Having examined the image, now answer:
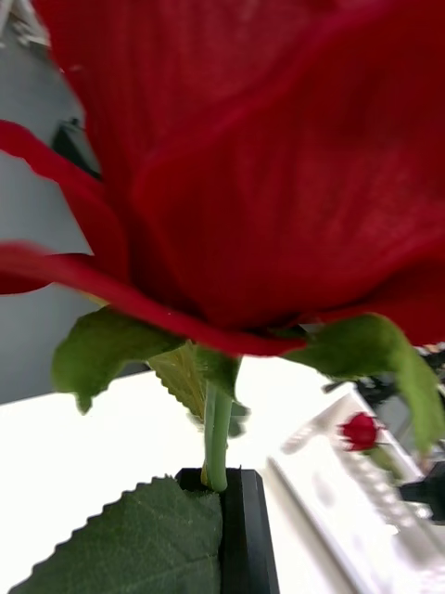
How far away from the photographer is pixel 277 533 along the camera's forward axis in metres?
0.548

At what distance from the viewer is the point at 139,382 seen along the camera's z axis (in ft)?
1.919

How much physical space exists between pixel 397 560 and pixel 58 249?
184.0cm

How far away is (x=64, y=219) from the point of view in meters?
2.089

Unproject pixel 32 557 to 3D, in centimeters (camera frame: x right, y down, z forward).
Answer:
(-18.0, 25.0, 34.6)

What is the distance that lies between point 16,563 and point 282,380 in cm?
63.6

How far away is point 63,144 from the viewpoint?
2.485 metres

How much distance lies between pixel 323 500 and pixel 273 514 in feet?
0.439

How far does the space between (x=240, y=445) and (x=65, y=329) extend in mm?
1179

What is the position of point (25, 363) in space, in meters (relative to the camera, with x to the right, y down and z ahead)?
(-0.720, 0.245, 1.335)

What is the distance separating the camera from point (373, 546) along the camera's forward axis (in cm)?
64.8

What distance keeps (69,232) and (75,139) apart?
2.765ft

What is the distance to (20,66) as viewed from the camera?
10.566ft

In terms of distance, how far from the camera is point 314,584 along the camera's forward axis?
0.526m

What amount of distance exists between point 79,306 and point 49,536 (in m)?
1.450

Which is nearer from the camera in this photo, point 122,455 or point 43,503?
point 43,503

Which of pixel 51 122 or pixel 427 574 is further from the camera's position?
pixel 51 122

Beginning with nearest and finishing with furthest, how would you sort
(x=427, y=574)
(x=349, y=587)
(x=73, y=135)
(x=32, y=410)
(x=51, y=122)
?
(x=32, y=410)
(x=349, y=587)
(x=427, y=574)
(x=73, y=135)
(x=51, y=122)

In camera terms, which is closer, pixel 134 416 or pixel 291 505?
pixel 134 416

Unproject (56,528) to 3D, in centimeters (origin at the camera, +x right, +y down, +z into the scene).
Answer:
(-17.0, 24.0, 37.3)

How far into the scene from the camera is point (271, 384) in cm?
83.2

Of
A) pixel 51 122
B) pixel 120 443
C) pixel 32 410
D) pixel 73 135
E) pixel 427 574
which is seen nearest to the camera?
pixel 32 410

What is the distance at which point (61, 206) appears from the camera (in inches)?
85.42
